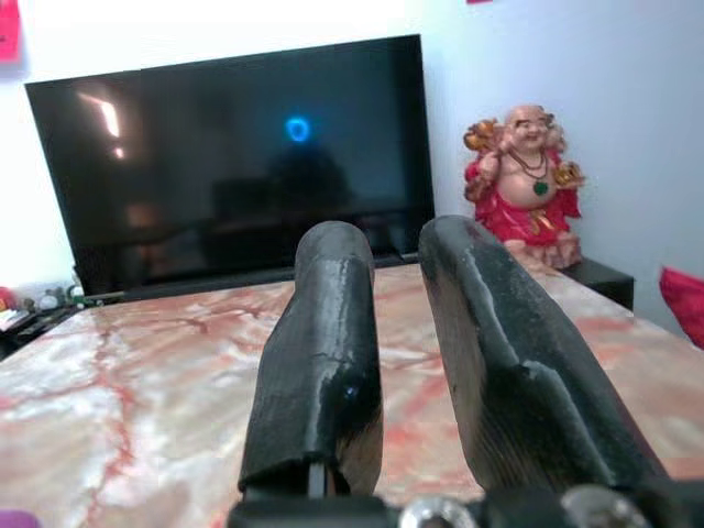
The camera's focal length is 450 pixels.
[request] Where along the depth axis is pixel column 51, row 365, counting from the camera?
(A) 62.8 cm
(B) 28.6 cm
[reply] (A) 62.8 cm
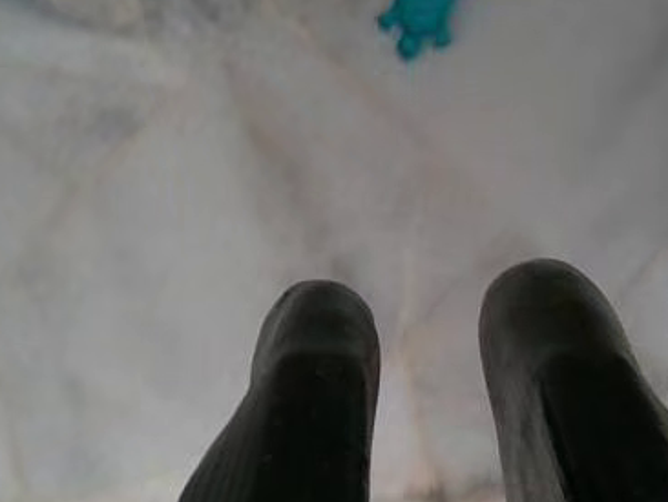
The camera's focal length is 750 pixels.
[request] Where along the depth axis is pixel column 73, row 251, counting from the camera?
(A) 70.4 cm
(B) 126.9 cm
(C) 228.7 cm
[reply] (A) 70.4 cm
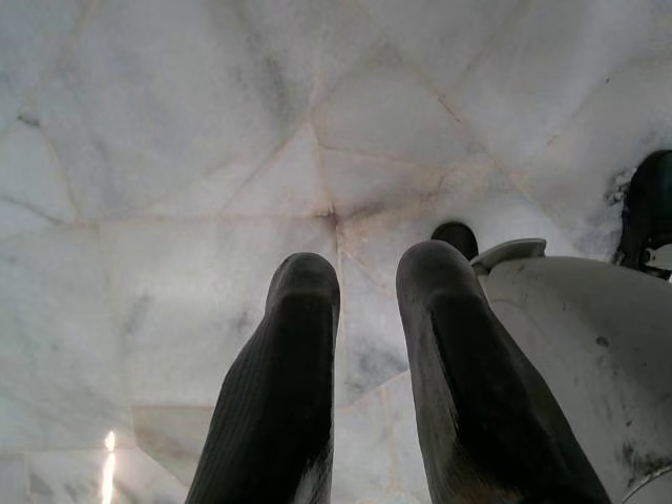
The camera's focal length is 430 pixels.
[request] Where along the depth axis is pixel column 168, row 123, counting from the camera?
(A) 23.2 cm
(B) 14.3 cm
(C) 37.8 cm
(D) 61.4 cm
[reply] (D) 61.4 cm
